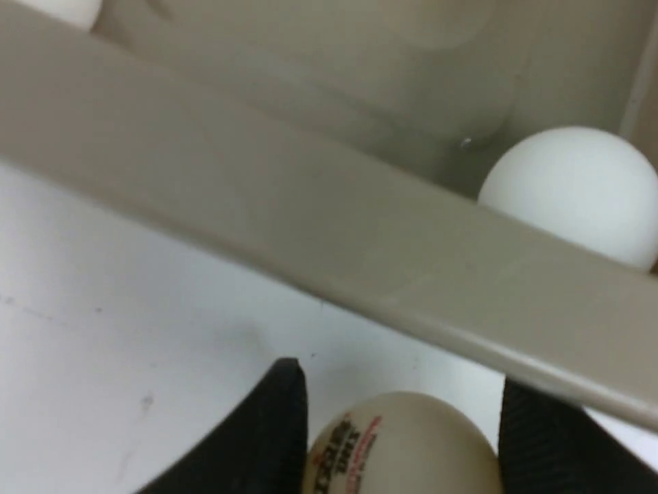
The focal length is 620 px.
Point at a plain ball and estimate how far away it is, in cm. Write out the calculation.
Position in the image: (402, 444)
Edge pixels: (314, 443), (489, 443)
Size in the image = 489 - 314 = 175 px
True size ≈ 2.9 cm
Depth = focal length * true size / size in the image = 620 * 2.9 / 175 = 10.3 cm
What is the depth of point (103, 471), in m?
0.128
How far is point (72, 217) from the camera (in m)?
0.138
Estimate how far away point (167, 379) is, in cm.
13.4
